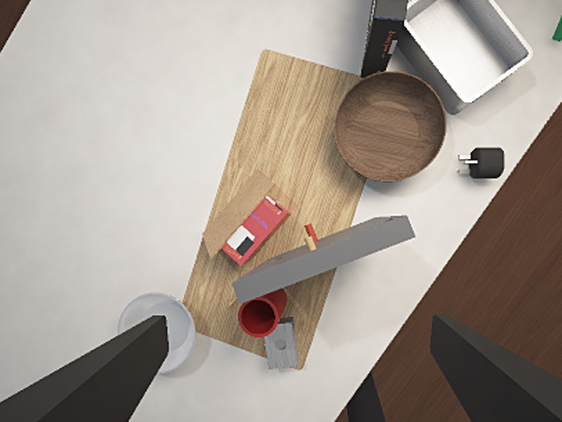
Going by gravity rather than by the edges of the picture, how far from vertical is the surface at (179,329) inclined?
90 deg
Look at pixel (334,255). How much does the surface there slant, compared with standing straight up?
90 deg
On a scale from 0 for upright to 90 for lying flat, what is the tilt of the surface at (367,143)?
90 deg
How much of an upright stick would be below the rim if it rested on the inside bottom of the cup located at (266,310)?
9 centimetres
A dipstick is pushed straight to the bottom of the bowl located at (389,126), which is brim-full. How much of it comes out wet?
4 centimetres
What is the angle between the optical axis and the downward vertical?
9 deg
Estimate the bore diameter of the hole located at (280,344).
2 centimetres
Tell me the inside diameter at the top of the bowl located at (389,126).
16 centimetres
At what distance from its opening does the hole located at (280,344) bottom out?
1 centimetre
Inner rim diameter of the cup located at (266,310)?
5 centimetres
